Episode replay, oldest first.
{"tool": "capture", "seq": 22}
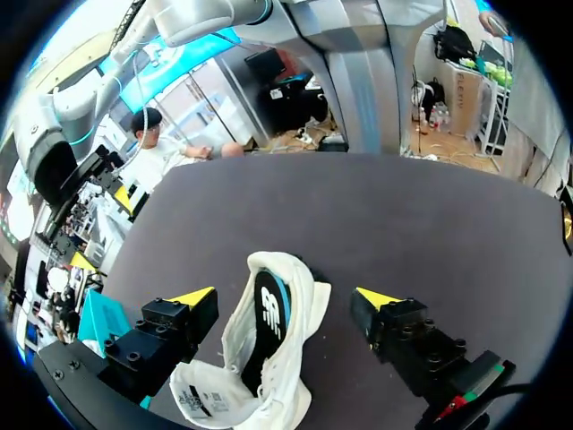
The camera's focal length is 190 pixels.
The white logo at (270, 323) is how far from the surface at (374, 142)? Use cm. 68.8 centimeters
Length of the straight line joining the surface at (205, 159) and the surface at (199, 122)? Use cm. 184.9 centimeters
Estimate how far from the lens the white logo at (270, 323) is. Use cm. 19.2 centimeters
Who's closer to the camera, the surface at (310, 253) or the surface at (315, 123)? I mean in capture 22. the surface at (310, 253)
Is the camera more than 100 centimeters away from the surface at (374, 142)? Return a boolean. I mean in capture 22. false
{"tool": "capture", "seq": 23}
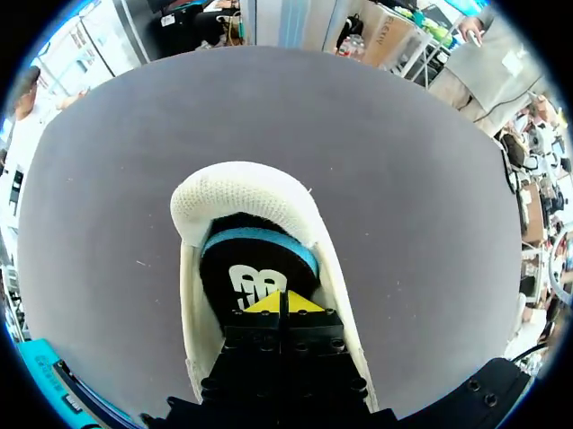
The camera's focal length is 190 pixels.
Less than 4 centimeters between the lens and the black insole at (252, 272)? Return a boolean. false
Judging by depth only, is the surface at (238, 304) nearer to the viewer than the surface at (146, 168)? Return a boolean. true
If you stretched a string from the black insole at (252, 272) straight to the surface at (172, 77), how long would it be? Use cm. 30.7 centimeters
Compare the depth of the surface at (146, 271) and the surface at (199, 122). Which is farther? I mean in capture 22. the surface at (199, 122)
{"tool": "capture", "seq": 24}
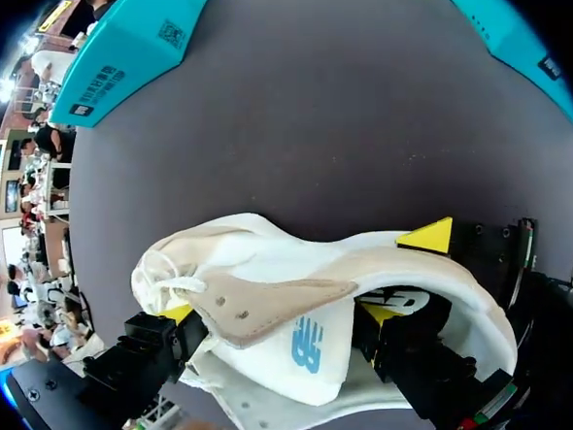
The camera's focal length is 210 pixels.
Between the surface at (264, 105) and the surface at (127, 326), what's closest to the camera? the surface at (127, 326)
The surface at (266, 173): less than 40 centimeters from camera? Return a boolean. true
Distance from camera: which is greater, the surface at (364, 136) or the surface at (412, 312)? the surface at (364, 136)
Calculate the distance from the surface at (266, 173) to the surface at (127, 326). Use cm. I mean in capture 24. 14.6 centimeters
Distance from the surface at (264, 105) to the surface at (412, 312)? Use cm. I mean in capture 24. 20.0 centimeters
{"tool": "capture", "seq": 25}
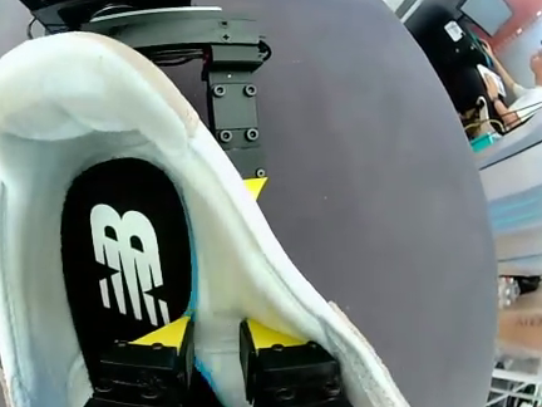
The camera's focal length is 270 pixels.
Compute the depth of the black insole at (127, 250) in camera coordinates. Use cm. 9.6 centimeters
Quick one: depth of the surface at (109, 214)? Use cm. 9.5 centimeters
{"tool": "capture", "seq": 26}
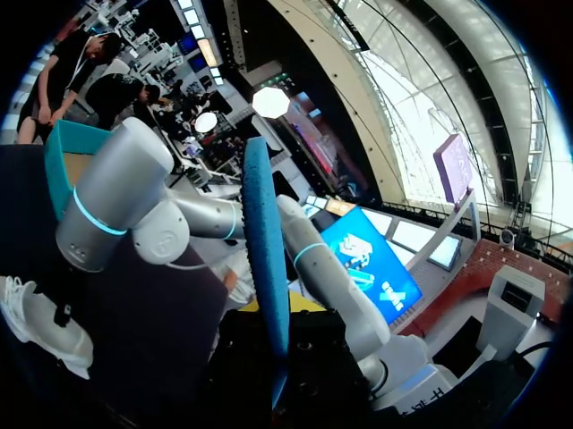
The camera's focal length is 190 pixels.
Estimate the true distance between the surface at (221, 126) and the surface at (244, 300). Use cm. 554.1 centimeters
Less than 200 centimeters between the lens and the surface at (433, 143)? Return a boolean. false
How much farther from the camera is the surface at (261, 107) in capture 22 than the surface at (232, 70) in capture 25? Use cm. 159.2 centimeters
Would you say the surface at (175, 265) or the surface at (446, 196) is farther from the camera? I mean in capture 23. the surface at (446, 196)
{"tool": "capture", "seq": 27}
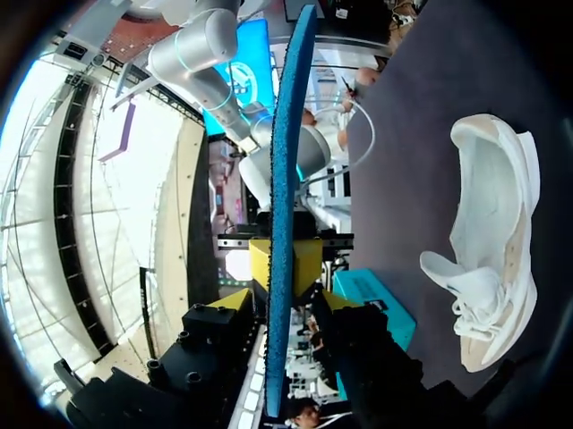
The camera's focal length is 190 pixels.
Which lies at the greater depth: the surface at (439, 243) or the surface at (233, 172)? the surface at (233, 172)
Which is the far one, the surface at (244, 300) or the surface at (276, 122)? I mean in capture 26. the surface at (276, 122)
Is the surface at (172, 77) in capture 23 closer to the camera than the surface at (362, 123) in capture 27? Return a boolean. true
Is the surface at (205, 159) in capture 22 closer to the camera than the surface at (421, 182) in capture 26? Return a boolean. true
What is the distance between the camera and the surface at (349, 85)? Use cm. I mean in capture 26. 415.9 centimeters
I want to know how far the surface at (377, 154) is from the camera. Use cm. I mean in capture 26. 505.5 centimeters
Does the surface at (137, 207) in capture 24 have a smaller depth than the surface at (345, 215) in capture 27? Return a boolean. true
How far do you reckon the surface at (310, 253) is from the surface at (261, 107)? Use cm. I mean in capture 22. 186.7 centimeters
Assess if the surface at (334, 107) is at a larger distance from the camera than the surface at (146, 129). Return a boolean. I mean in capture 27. false
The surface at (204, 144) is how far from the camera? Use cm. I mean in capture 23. 17.5 centimeters
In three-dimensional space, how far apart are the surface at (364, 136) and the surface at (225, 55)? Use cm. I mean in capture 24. 18.4 centimeters
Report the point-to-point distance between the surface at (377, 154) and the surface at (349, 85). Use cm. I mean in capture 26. 222.1 centimeters
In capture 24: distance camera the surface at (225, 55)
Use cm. 17.9 centimeters
